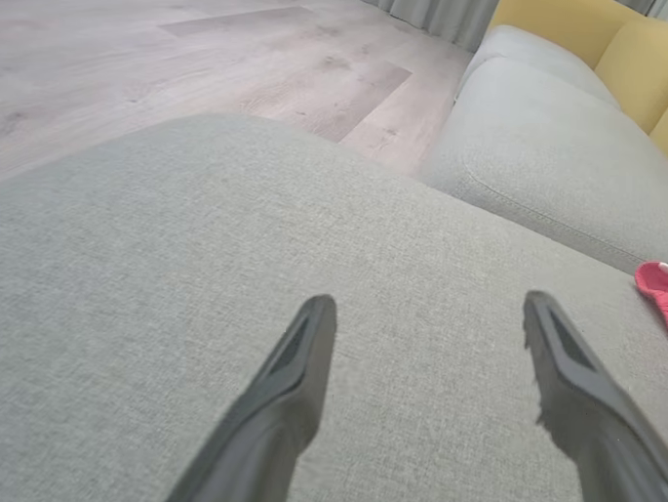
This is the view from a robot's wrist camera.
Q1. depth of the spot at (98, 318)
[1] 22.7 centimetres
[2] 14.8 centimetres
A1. 1

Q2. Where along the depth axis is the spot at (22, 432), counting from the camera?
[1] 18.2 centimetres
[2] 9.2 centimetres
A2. 1

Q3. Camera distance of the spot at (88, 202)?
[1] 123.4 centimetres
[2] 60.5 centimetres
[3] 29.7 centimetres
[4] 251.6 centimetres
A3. 3

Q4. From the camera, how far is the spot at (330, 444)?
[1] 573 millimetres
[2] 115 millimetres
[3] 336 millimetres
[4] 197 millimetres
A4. 4

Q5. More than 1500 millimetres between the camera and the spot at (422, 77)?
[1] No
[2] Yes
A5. 2

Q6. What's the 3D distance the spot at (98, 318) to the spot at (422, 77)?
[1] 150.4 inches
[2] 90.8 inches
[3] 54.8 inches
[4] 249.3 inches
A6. 2

